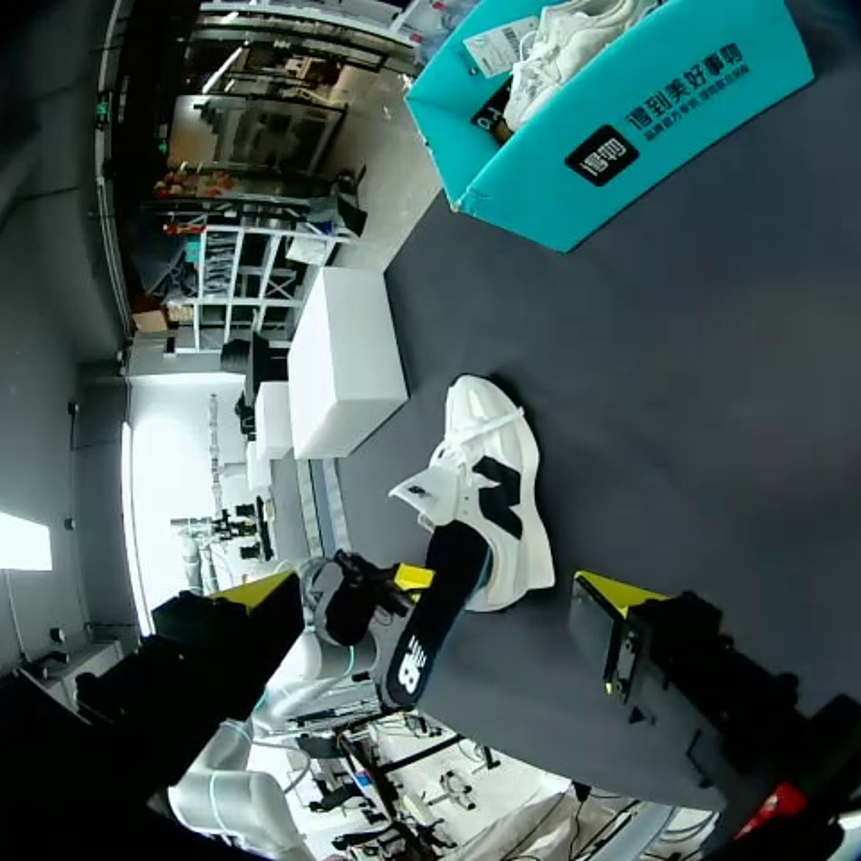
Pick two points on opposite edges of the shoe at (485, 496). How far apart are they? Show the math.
True span ~ 21.3 cm
Edges: (444, 435), (547, 586)
Span in pixels = sqrt((547 - 444)**2 + (586 - 435)**2) = 183 px
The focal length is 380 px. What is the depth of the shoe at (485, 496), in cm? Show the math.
Distance from the camera = focal length * true span / span in pixels = 380 * 21.3 / 183 = 44.2 cm
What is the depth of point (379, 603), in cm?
44.1
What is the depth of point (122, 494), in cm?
353.7
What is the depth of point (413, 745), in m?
2.653
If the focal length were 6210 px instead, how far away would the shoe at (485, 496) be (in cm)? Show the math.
Distance from the camera = focal length * true span / span in pixels = 6210 * 21.3 / 183 = 722.8 cm
